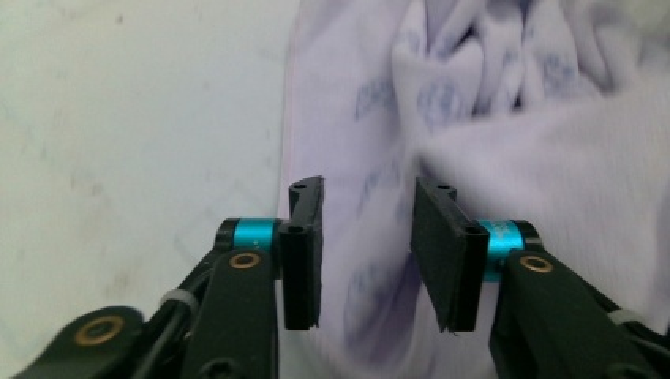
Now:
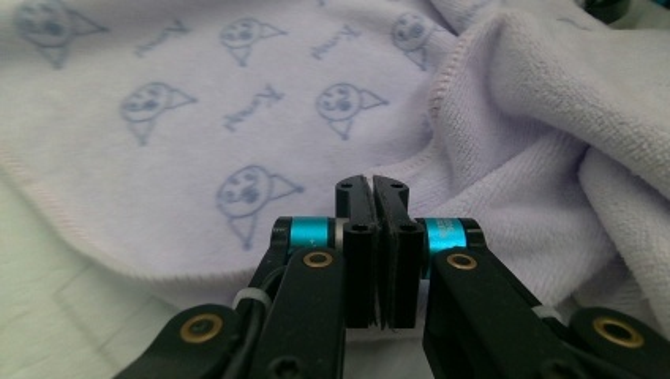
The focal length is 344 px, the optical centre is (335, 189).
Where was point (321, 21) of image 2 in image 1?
[355, 74]
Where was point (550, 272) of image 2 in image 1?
hidden
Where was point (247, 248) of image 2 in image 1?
hidden
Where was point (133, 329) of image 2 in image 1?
hidden
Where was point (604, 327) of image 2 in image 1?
on the gripper
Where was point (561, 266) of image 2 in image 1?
hidden
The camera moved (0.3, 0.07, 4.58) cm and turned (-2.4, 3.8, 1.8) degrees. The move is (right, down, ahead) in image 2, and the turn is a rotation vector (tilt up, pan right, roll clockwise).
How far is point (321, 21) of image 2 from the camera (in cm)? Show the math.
In image 1: (355, 74)
Lens distortion: small
Corrected for the turn = (355, 74) rotated by (2.4, -3.8, -1.8) degrees = (328, 58)
Shift in y = 58 - 21 = 37 px
Pixels from centre = 58 - 189 = -131 px
Depth = (focal length * move down - pixels from centre * move ahead) / shift = (344 * 0.07 - (-131) * 4.58) / 37 = (24.08 - (-599.98)) / 37 = 624.06 / 37 = 16.9 cm
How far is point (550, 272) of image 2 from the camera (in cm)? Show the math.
In image 1: hidden, so can't triangulate
Estimated depth: about 9.2 cm
